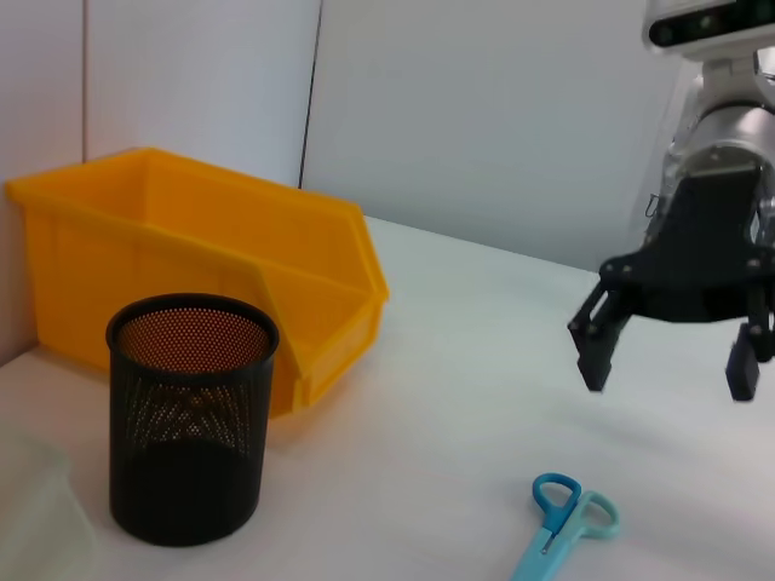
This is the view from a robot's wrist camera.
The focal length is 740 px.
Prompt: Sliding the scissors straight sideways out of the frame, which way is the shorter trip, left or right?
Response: Right.

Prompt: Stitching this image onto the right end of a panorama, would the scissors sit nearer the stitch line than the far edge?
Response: No.

